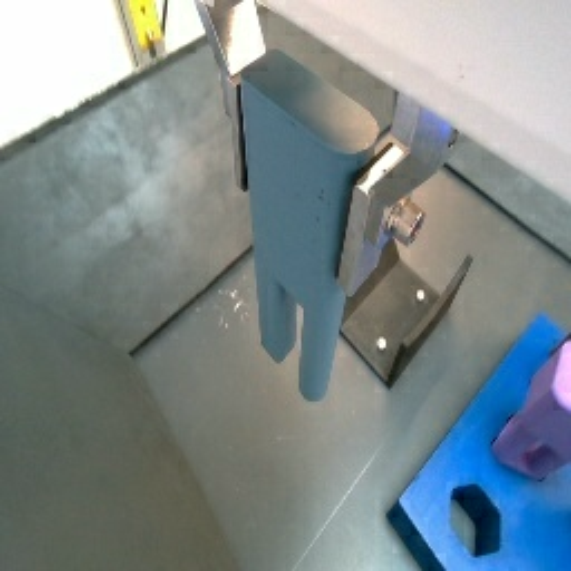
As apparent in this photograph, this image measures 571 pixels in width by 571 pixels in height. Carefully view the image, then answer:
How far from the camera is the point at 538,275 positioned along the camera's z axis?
1.486 ft

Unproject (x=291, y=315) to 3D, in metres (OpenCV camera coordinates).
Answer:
(0.008, 0.013, 0.220)

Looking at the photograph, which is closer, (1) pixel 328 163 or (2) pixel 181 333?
(1) pixel 328 163

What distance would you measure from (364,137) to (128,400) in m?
0.335

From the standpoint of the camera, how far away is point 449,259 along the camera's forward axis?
470 millimetres

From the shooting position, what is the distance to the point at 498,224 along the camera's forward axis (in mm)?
494

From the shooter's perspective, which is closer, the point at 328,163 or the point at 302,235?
the point at 328,163

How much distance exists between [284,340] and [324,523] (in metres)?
0.181

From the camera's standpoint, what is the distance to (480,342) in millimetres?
413

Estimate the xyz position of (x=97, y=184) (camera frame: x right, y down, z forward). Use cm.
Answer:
(-20.9, -9.0, 39.8)

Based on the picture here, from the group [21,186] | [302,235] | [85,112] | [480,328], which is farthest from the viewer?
[480,328]

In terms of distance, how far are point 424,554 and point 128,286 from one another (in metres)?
0.367

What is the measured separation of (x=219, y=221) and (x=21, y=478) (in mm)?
289

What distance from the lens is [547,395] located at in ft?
0.771

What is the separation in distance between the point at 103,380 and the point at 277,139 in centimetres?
31.3

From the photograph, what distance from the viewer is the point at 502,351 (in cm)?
40.7

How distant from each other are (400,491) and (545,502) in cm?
11.7

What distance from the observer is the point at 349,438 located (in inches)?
14.56

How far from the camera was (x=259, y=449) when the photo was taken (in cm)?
36.8

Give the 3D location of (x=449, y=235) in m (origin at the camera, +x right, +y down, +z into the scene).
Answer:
(0.240, -0.055, 0.488)

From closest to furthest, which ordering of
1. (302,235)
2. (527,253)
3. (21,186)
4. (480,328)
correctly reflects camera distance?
(302,235)
(21,186)
(480,328)
(527,253)

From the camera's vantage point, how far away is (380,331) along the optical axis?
418mm

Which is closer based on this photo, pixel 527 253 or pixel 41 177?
pixel 41 177
